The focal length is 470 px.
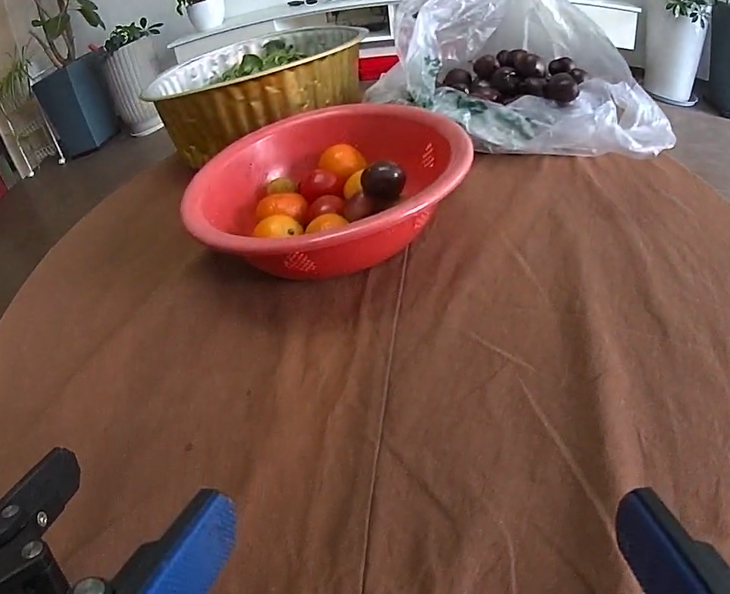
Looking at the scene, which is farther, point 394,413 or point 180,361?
point 180,361

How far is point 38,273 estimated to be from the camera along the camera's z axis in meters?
0.40

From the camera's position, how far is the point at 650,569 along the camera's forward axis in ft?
0.24

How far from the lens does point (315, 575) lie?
164 millimetres

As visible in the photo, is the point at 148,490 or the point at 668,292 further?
the point at 668,292

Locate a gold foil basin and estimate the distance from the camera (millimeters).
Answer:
(264, 97), 376 millimeters

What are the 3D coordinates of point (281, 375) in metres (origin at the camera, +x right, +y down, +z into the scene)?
(-0.046, 0.041, 0.246)

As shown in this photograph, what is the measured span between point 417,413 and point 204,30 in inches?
88.93

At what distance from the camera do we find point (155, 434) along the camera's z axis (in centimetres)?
23.1

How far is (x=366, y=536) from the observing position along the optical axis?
174mm

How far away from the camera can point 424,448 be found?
0.656 feet

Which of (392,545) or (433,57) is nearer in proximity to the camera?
(392,545)

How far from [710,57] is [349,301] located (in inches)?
91.75

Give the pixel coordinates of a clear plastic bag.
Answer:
[520, 26]

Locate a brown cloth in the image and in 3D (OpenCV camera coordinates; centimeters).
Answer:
(460, 366), at (4.9, 3.5, 23.1)

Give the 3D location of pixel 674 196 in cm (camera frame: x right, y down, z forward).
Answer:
(25.3, -9.4, 31.9)

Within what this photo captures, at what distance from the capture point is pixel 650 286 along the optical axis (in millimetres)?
250

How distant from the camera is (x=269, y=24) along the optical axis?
5.775ft

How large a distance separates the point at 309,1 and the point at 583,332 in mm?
2134

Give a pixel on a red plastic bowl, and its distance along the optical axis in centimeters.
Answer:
(272, 249), 23.2 centimeters

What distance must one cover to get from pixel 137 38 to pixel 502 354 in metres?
2.38

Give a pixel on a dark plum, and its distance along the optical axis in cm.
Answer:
[383, 180], 28.1 cm
